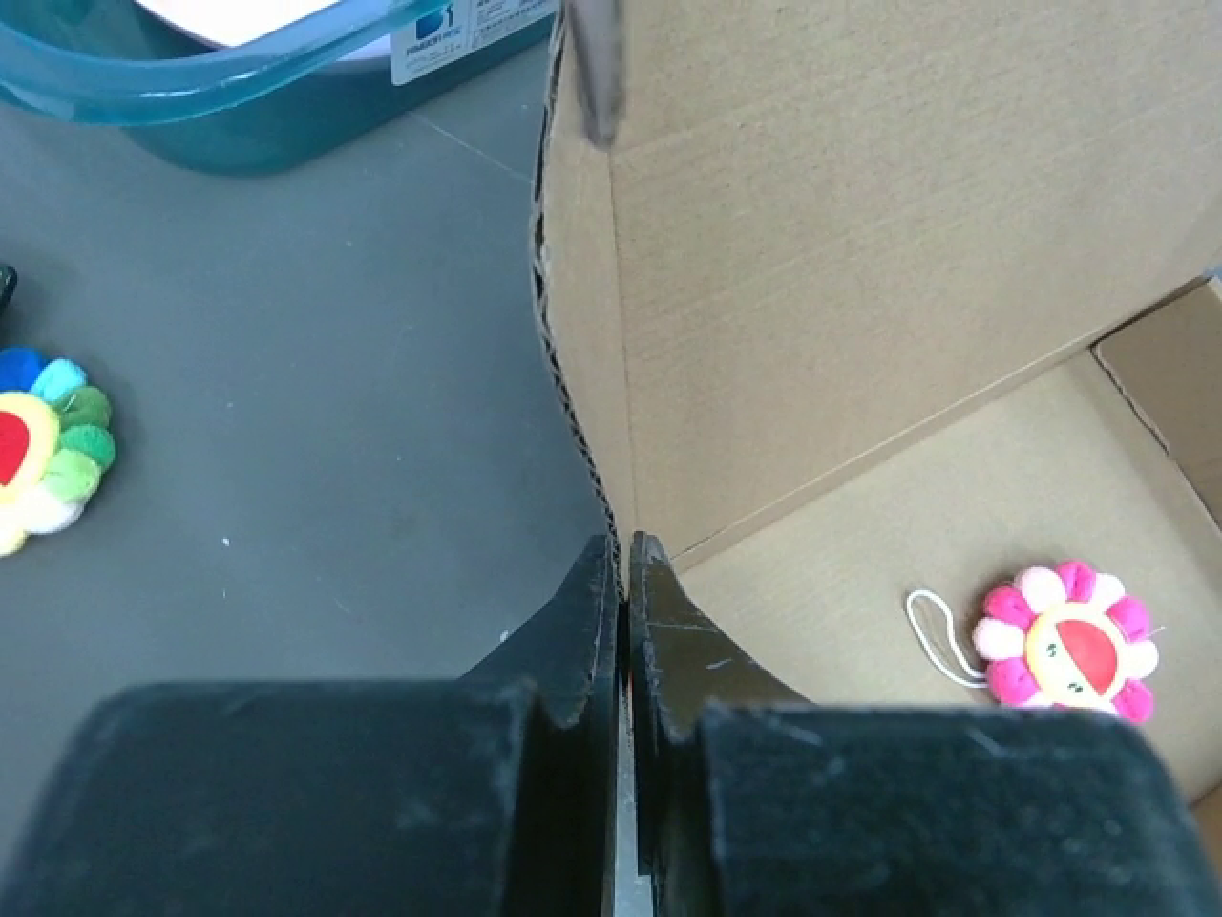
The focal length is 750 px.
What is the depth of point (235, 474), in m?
0.28
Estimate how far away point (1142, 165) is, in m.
0.19
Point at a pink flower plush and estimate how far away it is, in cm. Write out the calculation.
Pixel: (1062, 639)
Edge pixels: (977, 625), (1155, 648)
Apparent span = sqrt((1155 - 977)^2 + (648 - 625)^2) = 179 px
Actual span ≈ 7.2 cm
Distance = focal length * actual span / apparent span = 750 * 7.2 / 179 = 30.2 cm
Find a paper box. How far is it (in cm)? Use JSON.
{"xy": [854, 247], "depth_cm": 15.4}
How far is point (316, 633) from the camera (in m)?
0.27
